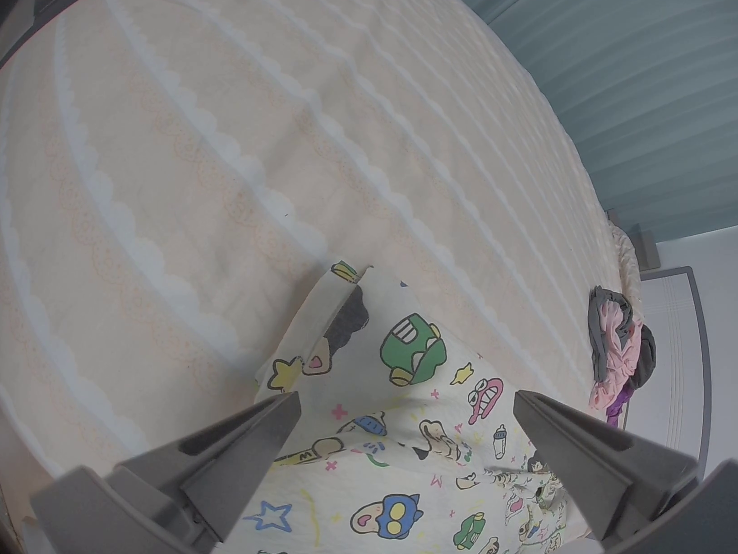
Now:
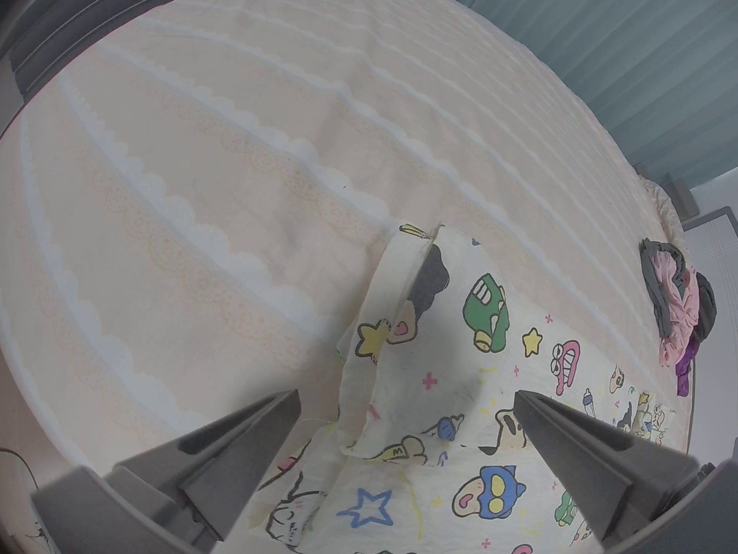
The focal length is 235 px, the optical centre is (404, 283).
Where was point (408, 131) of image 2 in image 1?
[370, 156]
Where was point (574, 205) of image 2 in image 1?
[529, 250]
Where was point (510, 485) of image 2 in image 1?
[410, 511]
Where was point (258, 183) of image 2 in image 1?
[200, 201]
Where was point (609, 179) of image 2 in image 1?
[575, 224]
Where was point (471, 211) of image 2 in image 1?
[414, 252]
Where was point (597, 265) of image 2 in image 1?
[538, 311]
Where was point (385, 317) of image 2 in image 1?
[299, 354]
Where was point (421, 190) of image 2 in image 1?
[366, 226]
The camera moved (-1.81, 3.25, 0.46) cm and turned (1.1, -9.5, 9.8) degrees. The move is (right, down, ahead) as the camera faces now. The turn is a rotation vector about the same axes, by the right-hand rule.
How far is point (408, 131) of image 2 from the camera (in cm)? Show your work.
In image 1: (370, 156)
Lens distortion: too large to triangulate
Depth by eye ~ 17.8 cm
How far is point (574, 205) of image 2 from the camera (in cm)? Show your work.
In image 1: (529, 250)
Lens distortion: too large to triangulate
Depth by eye ~ 27.4 cm
